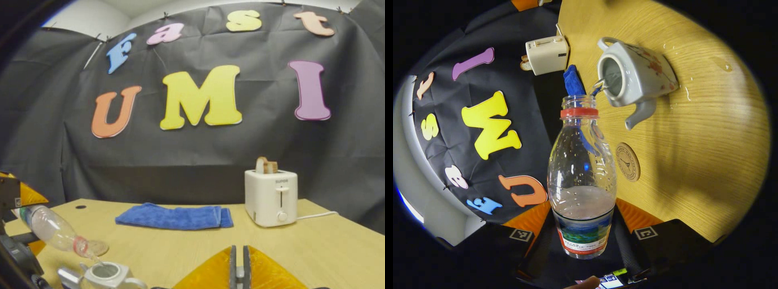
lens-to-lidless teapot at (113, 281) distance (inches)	5.5
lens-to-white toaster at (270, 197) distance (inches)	16.8
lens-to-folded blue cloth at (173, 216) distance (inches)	21.5
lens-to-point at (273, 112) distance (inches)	26.4
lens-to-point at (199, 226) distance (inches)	18.4
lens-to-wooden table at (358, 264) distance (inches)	5.7
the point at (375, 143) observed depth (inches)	18.7
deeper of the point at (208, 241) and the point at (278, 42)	point at (278, 42)
